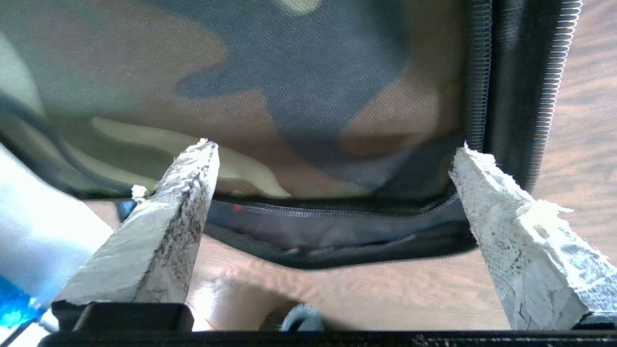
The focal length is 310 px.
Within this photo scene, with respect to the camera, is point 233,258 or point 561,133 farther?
point 233,258

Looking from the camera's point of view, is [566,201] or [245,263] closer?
[566,201]

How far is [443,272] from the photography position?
1.330 feet

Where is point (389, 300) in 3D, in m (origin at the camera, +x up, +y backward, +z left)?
(-0.199, -0.485, -0.124)

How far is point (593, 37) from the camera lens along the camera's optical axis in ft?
0.69

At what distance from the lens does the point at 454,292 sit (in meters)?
0.42

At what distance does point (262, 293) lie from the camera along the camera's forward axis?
0.61m

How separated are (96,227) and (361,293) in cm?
59.0

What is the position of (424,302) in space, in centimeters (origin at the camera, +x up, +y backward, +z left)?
(-19.2, -45.9, -17.1)

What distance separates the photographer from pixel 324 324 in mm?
605

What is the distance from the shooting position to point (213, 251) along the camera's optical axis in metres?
0.57

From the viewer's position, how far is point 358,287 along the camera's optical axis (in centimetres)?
49.2

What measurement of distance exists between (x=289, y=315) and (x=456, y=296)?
0.938 ft

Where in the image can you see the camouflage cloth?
(289, 72)

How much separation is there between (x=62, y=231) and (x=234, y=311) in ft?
1.55

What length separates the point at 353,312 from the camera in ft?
1.78

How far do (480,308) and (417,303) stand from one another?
0.09 metres

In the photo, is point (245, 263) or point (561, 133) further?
point (245, 263)
